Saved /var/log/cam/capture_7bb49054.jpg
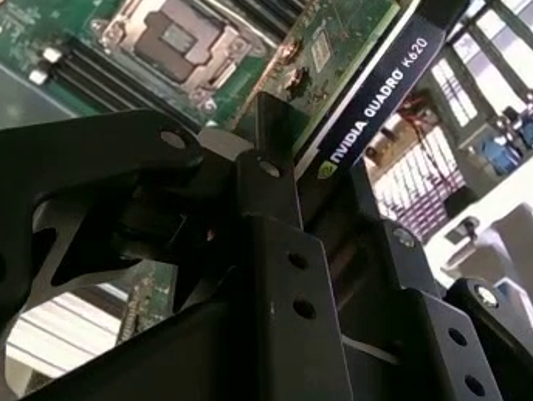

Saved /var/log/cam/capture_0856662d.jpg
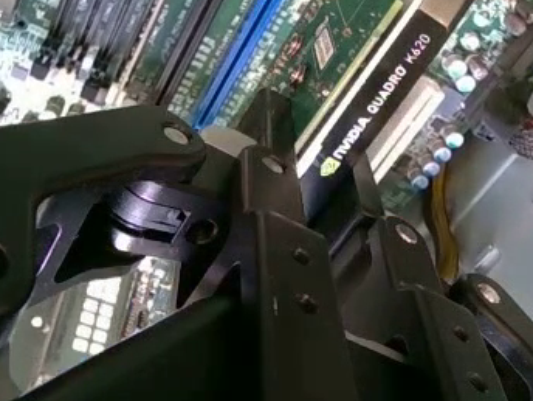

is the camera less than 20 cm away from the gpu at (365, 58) yes
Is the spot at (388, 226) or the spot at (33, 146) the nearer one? spot at (33, 146)
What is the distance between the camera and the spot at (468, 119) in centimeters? 27.6
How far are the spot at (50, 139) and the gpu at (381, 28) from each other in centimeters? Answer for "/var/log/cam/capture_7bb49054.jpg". 6.5
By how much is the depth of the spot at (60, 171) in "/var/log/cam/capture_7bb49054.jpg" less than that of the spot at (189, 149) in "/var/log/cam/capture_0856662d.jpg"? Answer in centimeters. 2.2
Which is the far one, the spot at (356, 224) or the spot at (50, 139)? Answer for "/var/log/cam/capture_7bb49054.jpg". spot at (356, 224)
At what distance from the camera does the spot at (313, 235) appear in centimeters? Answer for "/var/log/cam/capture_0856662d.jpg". 10.0
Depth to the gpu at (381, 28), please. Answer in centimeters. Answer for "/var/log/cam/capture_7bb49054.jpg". 11.7
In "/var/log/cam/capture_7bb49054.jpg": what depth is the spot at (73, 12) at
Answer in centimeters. 39.8
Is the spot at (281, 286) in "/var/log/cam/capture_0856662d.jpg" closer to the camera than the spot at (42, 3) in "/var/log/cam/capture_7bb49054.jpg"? yes
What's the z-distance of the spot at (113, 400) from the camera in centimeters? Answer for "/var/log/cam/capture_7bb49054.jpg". 6.6
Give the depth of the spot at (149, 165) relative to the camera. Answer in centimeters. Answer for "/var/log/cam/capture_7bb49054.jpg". 10.1
